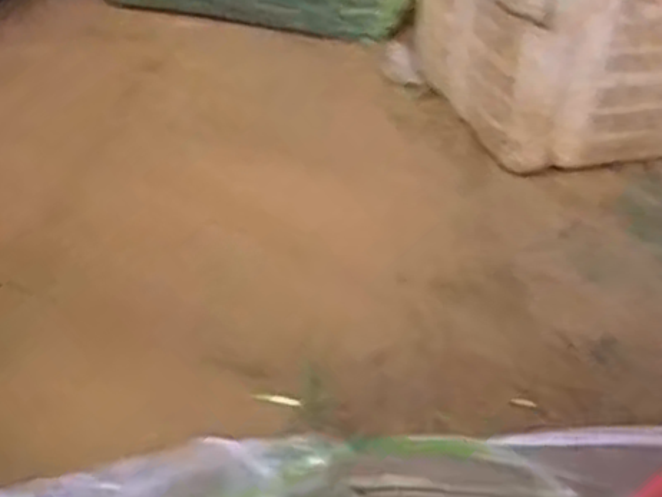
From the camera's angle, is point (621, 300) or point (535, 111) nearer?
point (621, 300)

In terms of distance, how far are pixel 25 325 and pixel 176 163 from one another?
413 mm

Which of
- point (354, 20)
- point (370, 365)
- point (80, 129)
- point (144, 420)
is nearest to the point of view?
point (144, 420)

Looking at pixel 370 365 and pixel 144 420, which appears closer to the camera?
pixel 144 420

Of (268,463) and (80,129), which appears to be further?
(80,129)

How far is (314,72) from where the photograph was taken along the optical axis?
5.250 ft

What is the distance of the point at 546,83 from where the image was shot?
4.275 ft

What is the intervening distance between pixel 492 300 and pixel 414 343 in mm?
123

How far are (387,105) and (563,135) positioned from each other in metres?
0.274

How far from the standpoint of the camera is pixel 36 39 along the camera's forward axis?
65.49 inches

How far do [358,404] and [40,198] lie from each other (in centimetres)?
56.6

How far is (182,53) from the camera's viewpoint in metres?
1.649

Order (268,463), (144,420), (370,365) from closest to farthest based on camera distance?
(268,463)
(144,420)
(370,365)

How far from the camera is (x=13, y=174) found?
4.591 ft

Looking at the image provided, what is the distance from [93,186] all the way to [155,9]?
20.05 inches

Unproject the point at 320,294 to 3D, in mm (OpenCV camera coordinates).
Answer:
(-15, 55, 1205)

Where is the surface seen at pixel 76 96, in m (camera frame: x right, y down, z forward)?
(-0.422, -0.252, 1.569)

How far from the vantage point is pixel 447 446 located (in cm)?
53.3

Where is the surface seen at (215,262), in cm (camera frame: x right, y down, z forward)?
(-14.9, 1.8, 124.3)

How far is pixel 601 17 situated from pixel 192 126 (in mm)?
621

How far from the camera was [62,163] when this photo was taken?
1419mm

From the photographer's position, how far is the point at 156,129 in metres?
1.488

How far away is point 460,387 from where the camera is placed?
42.61 inches
